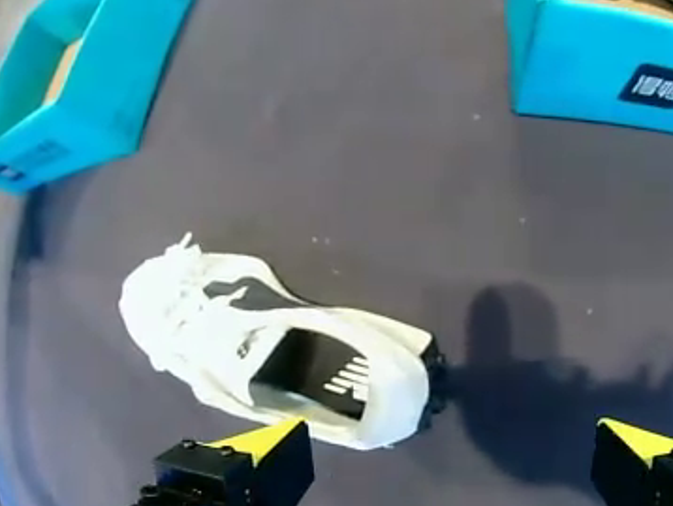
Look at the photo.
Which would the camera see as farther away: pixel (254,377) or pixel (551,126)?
Pixel (551,126).

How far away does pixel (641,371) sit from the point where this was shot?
23.5 cm.

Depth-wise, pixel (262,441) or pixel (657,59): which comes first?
Pixel (262,441).

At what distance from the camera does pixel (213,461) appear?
8.0 cm.

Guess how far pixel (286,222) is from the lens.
34.7 cm.

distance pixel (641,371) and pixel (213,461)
31.4 cm.

